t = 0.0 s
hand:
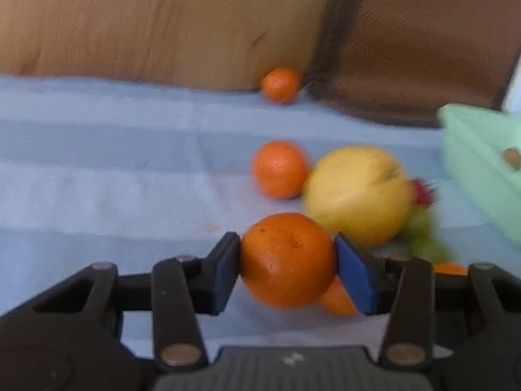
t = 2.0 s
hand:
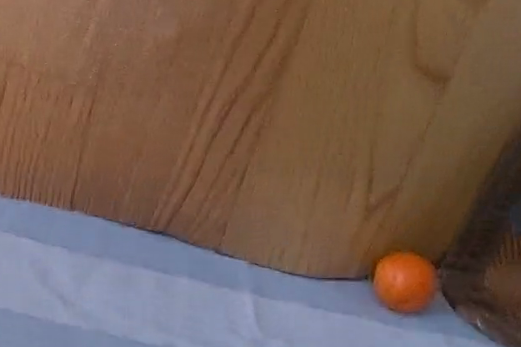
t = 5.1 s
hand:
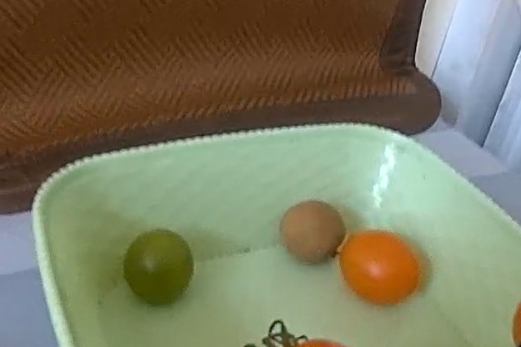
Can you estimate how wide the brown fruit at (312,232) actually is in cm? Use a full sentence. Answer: For the brown fruit at (312,232), the width is 2.8cm.
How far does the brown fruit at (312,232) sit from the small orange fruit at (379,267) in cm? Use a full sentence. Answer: The straight-line distance between the small orange fruit at (379,267) and the brown fruit at (312,232) is 3.4cm.
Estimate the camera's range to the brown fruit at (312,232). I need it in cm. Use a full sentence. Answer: The image puts the brown fruit at (312,232) at a depth of 26.7cm.
